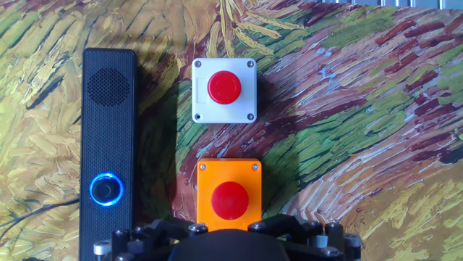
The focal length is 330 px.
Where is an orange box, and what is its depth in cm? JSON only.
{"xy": [228, 176], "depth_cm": 36.3}
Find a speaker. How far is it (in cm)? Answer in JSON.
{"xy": [108, 148], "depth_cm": 36.8}
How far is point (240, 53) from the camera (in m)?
0.43
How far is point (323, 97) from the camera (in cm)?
42.9
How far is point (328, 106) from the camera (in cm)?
42.9
